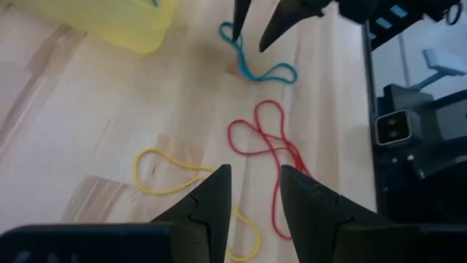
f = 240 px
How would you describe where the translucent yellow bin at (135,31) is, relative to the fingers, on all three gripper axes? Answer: Left by 0.108 metres / up by 0.071 metres / forward by 0.151 metres
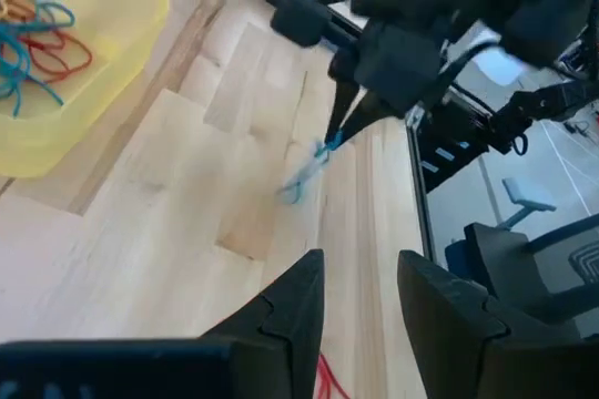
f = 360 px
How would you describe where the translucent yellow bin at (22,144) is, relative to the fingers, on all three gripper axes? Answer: Left by 0.183 metres / up by 0.018 metres / forward by 0.101 metres
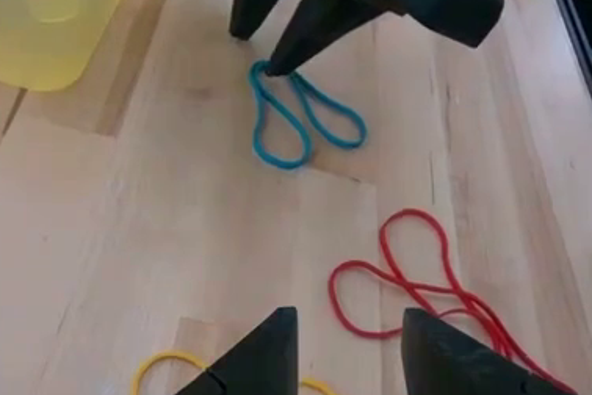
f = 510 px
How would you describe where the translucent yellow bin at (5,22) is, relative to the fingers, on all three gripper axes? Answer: Left by 0.127 metres / up by 0.068 metres / forward by 0.114 metres
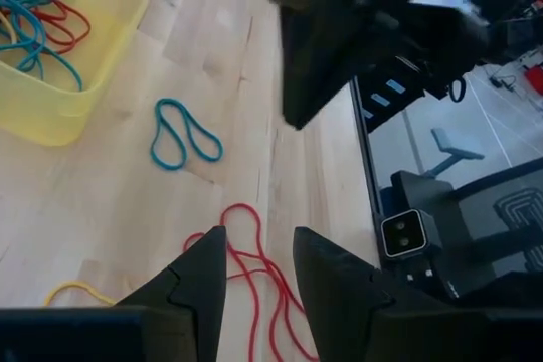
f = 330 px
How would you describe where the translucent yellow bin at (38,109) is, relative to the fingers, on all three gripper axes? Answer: Left by 0.126 metres / up by 0.032 metres / forward by 0.099 metres
